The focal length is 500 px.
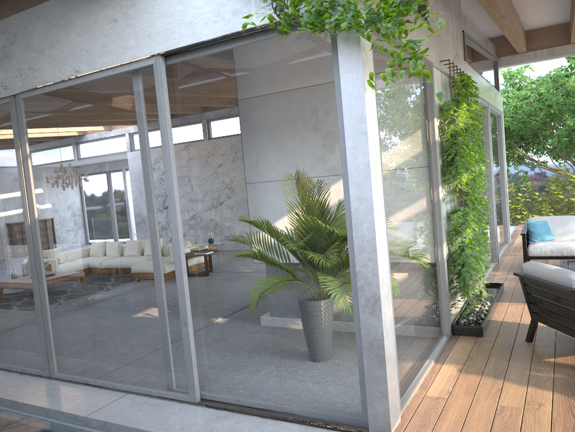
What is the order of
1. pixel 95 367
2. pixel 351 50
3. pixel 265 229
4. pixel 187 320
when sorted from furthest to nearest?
pixel 95 367
pixel 187 320
pixel 265 229
pixel 351 50

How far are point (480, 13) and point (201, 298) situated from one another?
20.5ft

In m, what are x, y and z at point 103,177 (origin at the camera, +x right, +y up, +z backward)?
(-1.56, 0.33, -4.22)

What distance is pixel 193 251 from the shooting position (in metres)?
3.93

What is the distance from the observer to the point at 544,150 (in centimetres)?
1774

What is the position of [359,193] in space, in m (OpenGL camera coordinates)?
(0.45, 0.14, -3.11)

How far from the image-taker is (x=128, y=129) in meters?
4.02

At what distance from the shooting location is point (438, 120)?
486 cm

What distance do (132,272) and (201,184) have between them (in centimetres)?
101

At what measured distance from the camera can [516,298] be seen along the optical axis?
19.8 feet

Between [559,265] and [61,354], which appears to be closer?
[61,354]

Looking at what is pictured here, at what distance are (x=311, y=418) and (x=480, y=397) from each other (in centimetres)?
122

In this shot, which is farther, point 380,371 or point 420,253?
point 420,253

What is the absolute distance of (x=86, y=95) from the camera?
4214 mm

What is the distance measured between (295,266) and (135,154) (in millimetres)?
1623

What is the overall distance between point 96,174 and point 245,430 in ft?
7.93

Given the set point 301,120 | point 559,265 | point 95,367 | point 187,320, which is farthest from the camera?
point 559,265

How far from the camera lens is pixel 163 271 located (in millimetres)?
3998

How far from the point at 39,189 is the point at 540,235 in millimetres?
6836

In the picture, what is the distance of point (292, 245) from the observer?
3.49m

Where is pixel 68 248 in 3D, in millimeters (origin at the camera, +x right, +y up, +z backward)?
(-1997, -294, -4536)

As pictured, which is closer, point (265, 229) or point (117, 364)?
point (265, 229)

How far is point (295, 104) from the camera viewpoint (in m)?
3.37
